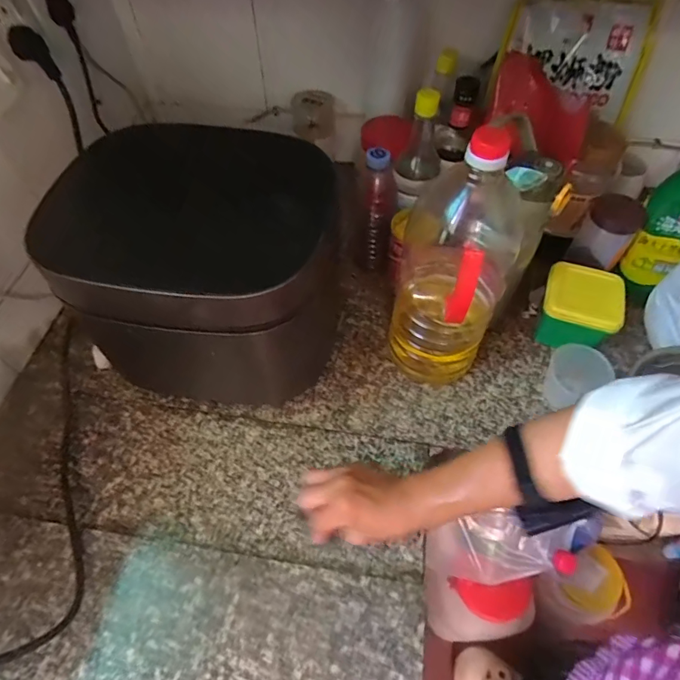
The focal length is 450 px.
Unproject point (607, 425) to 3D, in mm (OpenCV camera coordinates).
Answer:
(201, 64, 338)

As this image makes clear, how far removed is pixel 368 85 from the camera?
2.434 ft

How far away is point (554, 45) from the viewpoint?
61.0 cm

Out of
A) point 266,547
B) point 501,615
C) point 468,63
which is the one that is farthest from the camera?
point 501,615

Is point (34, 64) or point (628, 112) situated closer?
point (34, 64)

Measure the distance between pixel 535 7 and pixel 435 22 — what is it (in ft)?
0.406

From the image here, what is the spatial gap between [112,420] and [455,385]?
449 millimetres

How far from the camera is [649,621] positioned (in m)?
1.029

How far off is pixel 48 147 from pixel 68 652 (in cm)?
59.1

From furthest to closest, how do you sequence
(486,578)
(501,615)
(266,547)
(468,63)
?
1. (501,615)
2. (486,578)
3. (468,63)
4. (266,547)

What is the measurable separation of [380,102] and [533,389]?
0.536 meters

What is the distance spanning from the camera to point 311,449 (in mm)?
556

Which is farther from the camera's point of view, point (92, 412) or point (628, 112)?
point (628, 112)

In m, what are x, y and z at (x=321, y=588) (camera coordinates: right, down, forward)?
(-0.019, 0.254, 0.460)

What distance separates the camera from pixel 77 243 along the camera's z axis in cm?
54.3

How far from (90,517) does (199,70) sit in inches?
27.26

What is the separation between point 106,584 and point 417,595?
318mm

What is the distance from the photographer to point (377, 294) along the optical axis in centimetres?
68.9

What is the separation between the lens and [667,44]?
583mm

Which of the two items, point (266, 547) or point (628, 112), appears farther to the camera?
point (628, 112)

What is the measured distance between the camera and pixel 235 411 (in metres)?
0.585

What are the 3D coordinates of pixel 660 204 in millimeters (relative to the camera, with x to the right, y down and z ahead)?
(392, -166, 551)

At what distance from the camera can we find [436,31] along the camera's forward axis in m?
0.615
